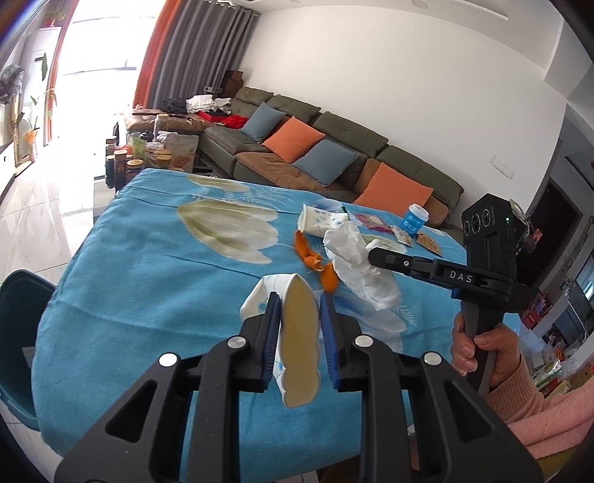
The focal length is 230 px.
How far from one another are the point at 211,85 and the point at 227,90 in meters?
0.40

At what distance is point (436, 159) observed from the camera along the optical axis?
1499 millimetres

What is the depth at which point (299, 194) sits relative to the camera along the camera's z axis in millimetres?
479

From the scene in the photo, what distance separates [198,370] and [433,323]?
350 millimetres

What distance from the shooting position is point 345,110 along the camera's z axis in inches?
75.75

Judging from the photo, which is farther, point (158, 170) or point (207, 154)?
point (207, 154)

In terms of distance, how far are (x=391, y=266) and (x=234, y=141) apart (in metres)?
1.92

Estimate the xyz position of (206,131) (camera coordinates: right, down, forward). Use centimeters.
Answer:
(-93.0, -108.8, 198.1)

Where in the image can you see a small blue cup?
(416,219)

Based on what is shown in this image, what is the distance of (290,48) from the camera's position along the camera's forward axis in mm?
2181

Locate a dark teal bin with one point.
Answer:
[22, 334]

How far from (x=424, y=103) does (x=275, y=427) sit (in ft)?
6.87

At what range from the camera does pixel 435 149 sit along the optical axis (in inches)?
58.40

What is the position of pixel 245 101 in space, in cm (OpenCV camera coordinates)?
(-67.0, -172.9, 242.9)

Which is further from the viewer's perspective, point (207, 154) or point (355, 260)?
point (207, 154)

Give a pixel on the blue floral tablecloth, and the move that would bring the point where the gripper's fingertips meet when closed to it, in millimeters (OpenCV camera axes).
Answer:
(149, 260), offset (-165, -12, 81)

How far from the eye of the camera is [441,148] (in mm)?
1449

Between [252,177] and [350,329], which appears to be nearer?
[350,329]

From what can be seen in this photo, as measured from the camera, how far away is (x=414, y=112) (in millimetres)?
1509

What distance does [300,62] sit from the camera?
84.50 inches

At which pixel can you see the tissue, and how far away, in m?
(356, 268), 0.225 m
